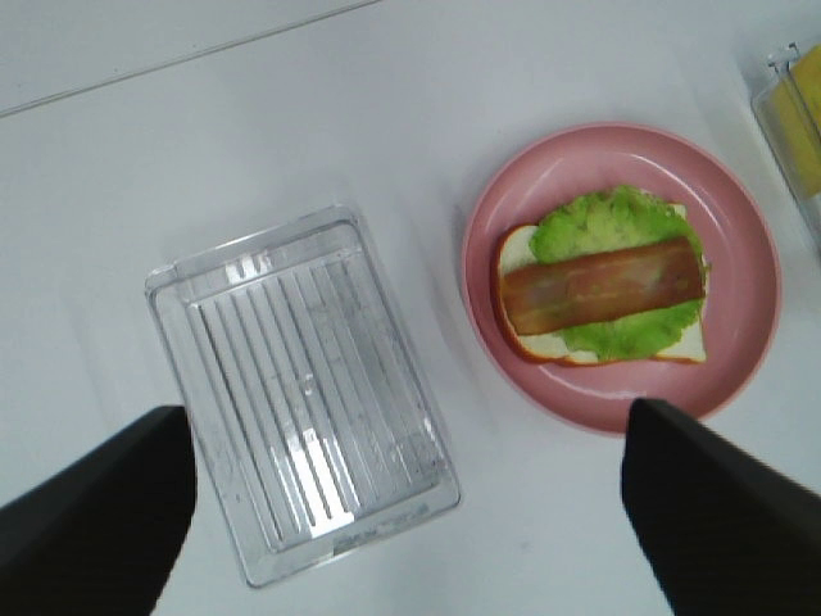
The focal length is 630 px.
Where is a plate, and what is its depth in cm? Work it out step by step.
Pixel: (577, 161)
Edge pixels: (466, 304), (772, 245)
Size in the image = sqrt((772 - 466)**2 + (304 - 245)**2) = 312 px
True size ~ 20.1 cm
Depth = focal length * true size / size in the image = 630 * 20.1 / 312 = 40.6 cm
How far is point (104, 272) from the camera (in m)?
0.423
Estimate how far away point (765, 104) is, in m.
0.460
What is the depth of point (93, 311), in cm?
41.8
